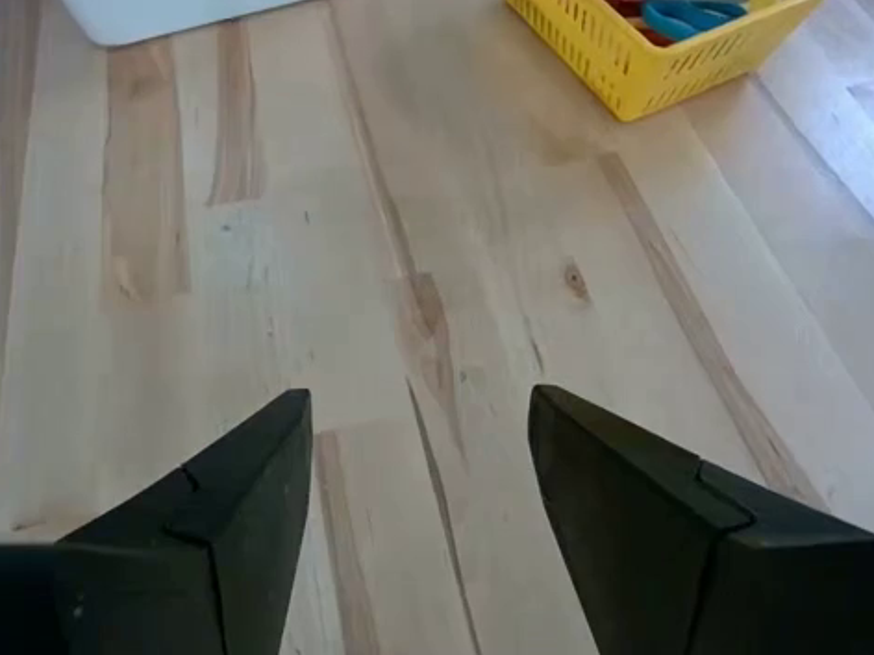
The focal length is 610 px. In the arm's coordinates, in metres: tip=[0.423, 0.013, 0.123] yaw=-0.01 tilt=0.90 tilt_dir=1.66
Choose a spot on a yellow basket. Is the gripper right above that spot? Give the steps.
Yellow basket: pixel (641, 74)
Spot straight below the gripper: (447, 547)
Error right in the image: about 0.104 m
Error up in the image: about 0.205 m
Image right, in the arm's axes = (cos(yaw), sin(yaw)) = (cos(-0.01), sin(-0.01)) = (1.000, -0.010)
Image up, in the arm's axes = (-sin(yaw), cos(yaw)) = (0.010, 1.000)
Move = error right * image right + error up * image up = 0.104 * (1.000, -0.010) + 0.205 * (0.010, 1.000) = (0.106, 0.204) m
Target = tip + move = (0.423, 0.013) + (0.106, 0.204) = (0.529, 0.217) m
Length of the move = sqrt(0.106^2 + 0.204^2) = 0.230 m
Lined up (within 0.02 m)? 0.230 >= 0.02, so no
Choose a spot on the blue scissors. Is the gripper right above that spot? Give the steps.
Blue scissors: pixel (669, 24)
Spot straight below the gripper: (447, 547)
Error right in the image: about 0.135 m
Error up in the image: about 0.264 m
Image right, in the arm's axes = (cos(yaw), sin(yaw)) = (cos(-0.01), sin(-0.01)) = (1.000, -0.010)
Image up, in the arm's axes = (-sin(yaw), cos(yaw)) = (0.010, 1.000)
Move = error right * image right + error up * image up = 0.135 * (1.000, -0.010) + 0.264 * (0.010, 1.000) = (0.138, 0.263) m
Target = tip + move = (0.423, 0.013) + (0.138, 0.263) = (0.561, 0.276) m
Length of the move = sqrt(0.138^2 + 0.263^2) = 0.297 m
Lined up (within 0.02 m)? 0.297 >= 0.02, so no
